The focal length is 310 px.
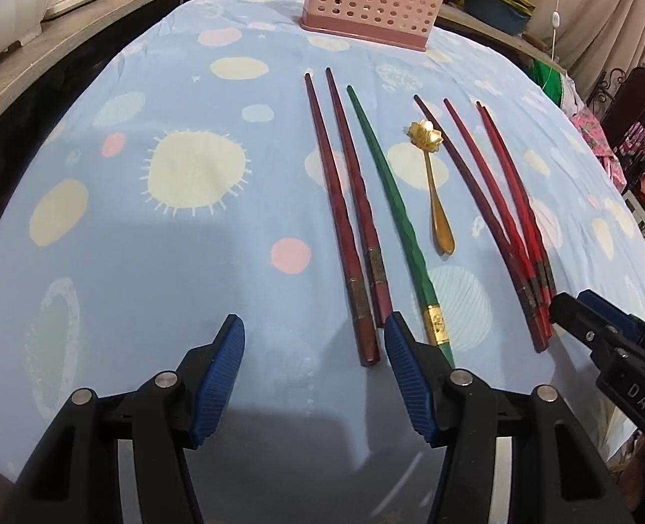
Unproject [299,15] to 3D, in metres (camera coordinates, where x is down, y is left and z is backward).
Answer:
(-0.356, 0.030, -0.343)

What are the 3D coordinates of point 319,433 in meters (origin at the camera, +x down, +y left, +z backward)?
(0.068, 0.001, -0.109)

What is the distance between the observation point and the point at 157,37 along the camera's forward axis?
0.252 meters

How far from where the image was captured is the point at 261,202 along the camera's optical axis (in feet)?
0.521

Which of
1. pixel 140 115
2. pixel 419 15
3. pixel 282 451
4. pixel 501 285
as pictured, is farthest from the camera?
pixel 419 15

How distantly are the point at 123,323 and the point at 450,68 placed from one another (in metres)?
0.432

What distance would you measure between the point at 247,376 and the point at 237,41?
0.318 metres

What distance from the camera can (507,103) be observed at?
30.2 centimetres

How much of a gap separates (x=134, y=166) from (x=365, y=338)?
0.533 feet

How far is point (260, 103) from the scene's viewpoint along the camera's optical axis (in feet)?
0.672

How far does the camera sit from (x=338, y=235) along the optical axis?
0.514ft

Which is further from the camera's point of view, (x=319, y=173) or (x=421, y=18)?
(x=421, y=18)

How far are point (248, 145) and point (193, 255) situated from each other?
83 millimetres

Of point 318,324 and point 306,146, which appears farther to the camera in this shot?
point 306,146

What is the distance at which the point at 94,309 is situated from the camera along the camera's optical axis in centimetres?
11.3

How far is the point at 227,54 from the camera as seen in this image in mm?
240

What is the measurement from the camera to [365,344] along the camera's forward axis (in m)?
0.129

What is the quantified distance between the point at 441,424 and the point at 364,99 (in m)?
0.241

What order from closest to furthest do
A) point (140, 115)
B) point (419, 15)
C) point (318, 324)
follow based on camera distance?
1. point (318, 324)
2. point (140, 115)
3. point (419, 15)

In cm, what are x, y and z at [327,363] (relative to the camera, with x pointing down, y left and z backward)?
(4.2, -0.2, -12.4)

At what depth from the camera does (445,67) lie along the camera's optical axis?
12.54 inches

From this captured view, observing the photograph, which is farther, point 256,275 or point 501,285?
point 501,285

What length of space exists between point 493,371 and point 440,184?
0.408 ft
